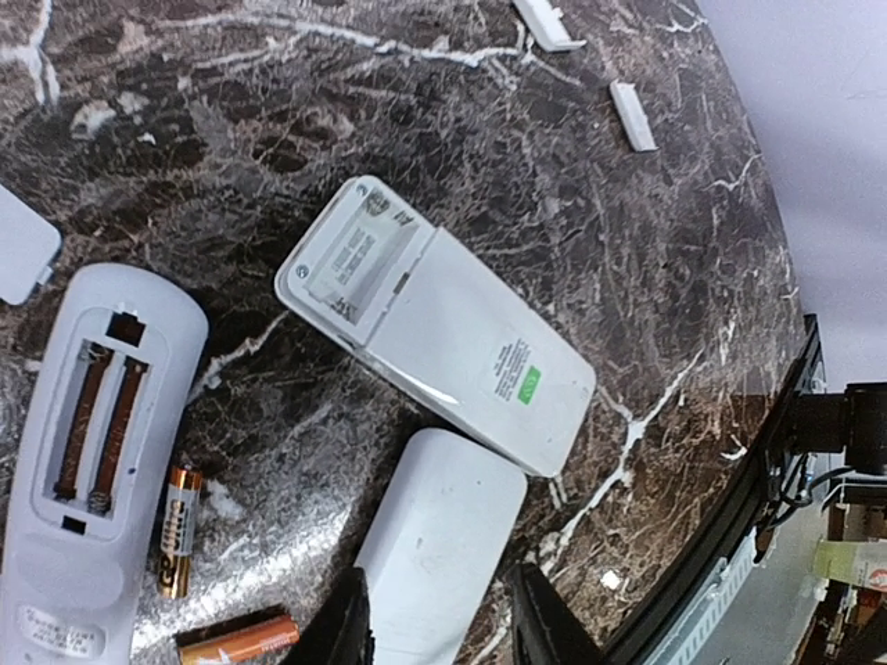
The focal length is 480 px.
Q1. How far in front of the end effector tip, along its axis, is the battery at (x=183, y=495) in metres? A rough figure will do.
A1. About 0.03m

Q2. Camera view: the battery at (x=183, y=495) left or right of the gripper?
A2. Left

